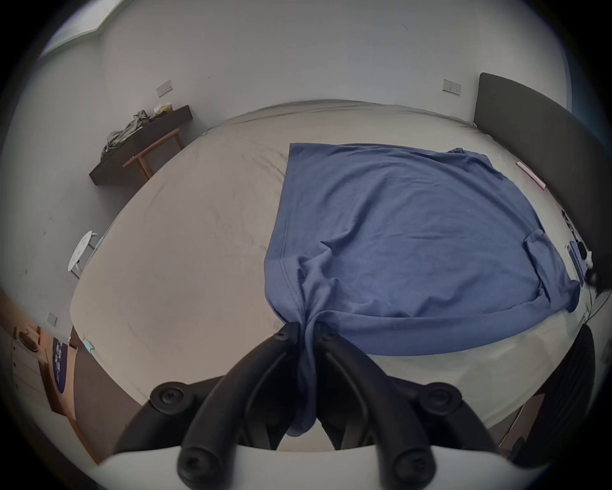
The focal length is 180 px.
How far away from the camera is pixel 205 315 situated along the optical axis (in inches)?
7.57

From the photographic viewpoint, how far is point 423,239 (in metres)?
0.211

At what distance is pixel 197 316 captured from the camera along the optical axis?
19.2cm

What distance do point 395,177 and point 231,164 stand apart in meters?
0.418

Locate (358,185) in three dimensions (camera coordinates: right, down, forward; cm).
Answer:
(9.4, -10.9, 30.7)

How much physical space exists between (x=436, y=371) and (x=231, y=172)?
538mm

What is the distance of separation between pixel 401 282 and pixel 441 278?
5.7 centimetres

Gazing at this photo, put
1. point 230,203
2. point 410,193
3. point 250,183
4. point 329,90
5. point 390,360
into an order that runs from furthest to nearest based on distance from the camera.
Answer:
point 329,90, point 250,183, point 230,203, point 410,193, point 390,360

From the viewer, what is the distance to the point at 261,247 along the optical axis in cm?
24.8

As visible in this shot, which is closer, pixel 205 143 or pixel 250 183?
pixel 250 183

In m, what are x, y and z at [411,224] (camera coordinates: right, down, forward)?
(0.152, -0.031, 0.232)

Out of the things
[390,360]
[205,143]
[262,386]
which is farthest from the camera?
[205,143]

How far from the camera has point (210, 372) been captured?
0.149 m

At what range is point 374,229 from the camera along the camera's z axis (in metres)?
0.233

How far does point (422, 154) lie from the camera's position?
37.0 centimetres

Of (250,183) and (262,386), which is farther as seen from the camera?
(250,183)

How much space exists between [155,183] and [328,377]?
2.602ft

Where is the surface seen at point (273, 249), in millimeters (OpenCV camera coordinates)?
(-44, 5, 239)

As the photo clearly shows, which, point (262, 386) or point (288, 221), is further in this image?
point (288, 221)

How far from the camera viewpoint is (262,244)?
25.1 centimetres

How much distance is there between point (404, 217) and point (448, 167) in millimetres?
267

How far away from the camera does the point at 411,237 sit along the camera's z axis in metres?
0.216

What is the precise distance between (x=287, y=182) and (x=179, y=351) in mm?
333
